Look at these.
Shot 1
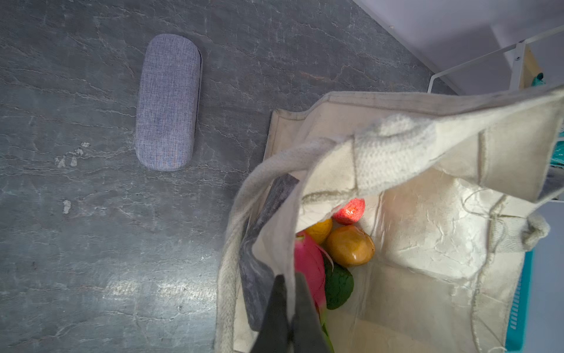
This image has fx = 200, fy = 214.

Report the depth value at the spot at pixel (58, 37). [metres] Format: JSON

{"answer_m": 0.223}

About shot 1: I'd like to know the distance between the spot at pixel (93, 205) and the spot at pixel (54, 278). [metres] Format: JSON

{"answer_m": 0.081}

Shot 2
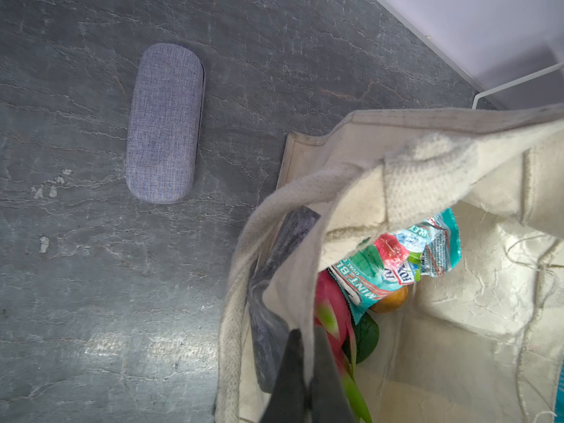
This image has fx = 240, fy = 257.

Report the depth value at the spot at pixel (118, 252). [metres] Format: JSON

{"answer_m": 0.270}

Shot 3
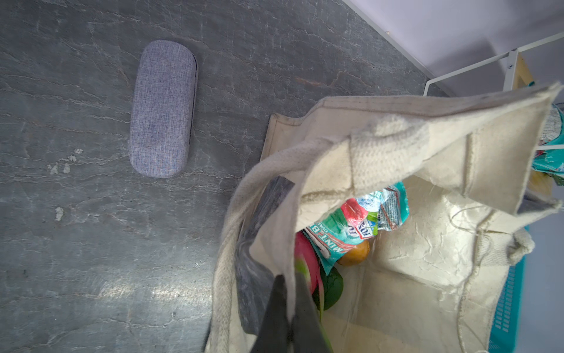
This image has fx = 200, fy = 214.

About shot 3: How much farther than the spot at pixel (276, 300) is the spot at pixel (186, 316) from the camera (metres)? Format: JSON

{"answer_m": 0.202}

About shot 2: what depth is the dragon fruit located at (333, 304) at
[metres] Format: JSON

{"answer_m": 0.234}

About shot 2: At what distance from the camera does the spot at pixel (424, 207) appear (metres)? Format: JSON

{"answer_m": 0.083}

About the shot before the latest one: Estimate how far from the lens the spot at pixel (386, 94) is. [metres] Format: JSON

{"answer_m": 0.402}

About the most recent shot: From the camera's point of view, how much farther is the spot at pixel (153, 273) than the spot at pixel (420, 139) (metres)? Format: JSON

{"answer_m": 0.178}

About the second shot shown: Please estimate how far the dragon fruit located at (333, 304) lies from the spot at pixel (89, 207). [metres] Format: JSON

{"answer_m": 0.265}

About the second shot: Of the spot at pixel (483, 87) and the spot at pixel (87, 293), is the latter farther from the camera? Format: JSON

{"answer": false}

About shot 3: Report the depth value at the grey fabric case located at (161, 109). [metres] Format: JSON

{"answer_m": 0.238}

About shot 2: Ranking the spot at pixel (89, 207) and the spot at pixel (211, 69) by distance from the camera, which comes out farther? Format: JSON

{"answer": "spot at pixel (211, 69)"}

